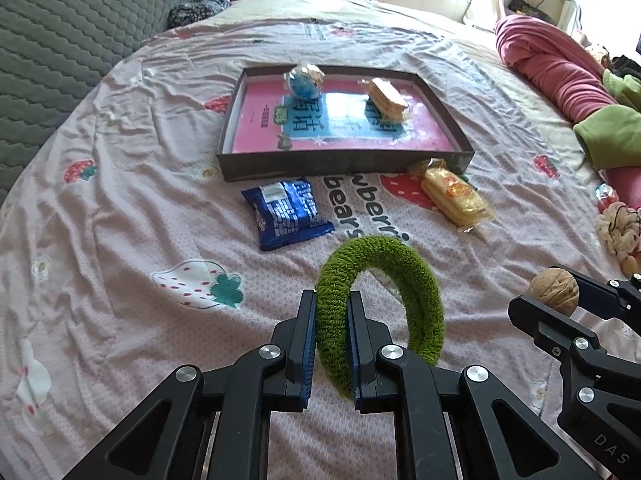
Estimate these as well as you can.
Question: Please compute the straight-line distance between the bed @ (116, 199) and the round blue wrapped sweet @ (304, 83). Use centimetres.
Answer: 28.2 centimetres

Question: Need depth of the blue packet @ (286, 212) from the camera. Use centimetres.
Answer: 24.0 centimetres

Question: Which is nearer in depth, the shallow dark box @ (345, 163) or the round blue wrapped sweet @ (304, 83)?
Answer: the shallow dark box

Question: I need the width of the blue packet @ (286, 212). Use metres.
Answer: 0.058 metres

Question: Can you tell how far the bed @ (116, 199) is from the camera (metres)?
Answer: 0.236 metres

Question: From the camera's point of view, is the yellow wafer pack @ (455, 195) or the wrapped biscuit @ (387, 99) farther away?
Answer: the wrapped biscuit

